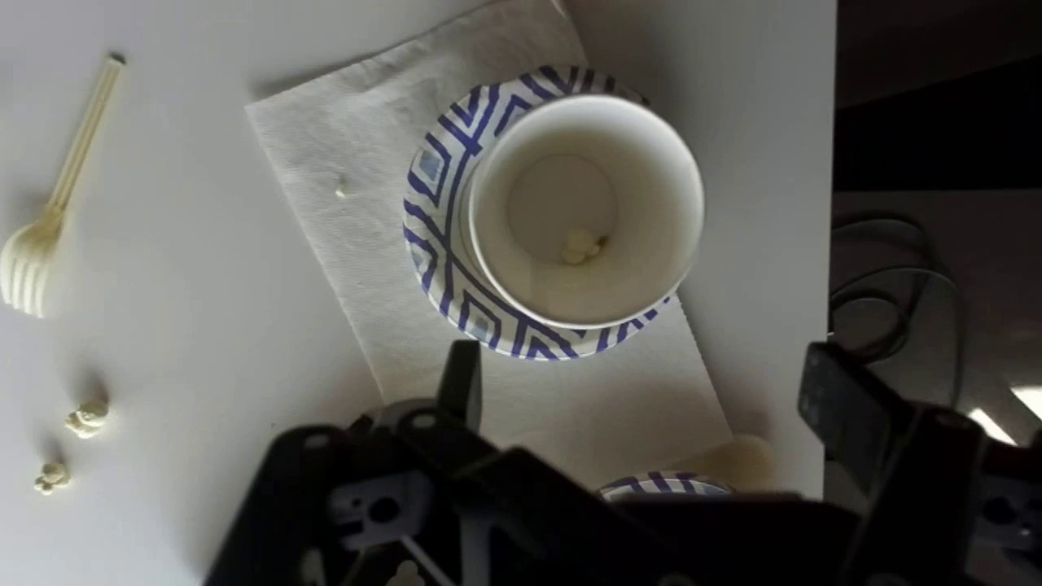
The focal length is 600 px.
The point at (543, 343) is 3.4 centimeters above the work surface.
